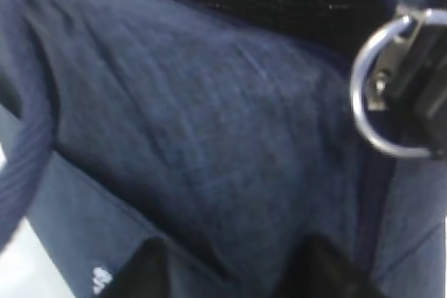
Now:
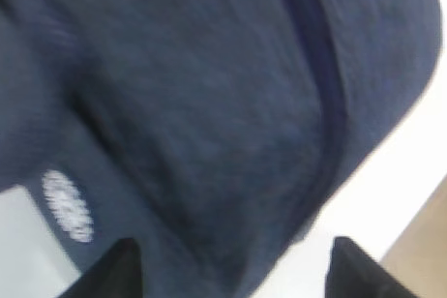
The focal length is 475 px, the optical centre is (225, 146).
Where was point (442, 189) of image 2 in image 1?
out of view
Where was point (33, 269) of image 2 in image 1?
out of view
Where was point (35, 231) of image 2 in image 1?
out of view
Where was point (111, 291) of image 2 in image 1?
on the gripper
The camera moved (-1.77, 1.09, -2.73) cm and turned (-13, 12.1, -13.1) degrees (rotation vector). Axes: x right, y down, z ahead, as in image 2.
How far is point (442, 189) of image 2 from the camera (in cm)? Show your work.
Match in image 1: out of view, so can't triangulate
Depth ~ 34.6 cm
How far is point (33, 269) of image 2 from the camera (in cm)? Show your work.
Match in image 1: out of view, so can't triangulate
Depth ~ 25.7 cm
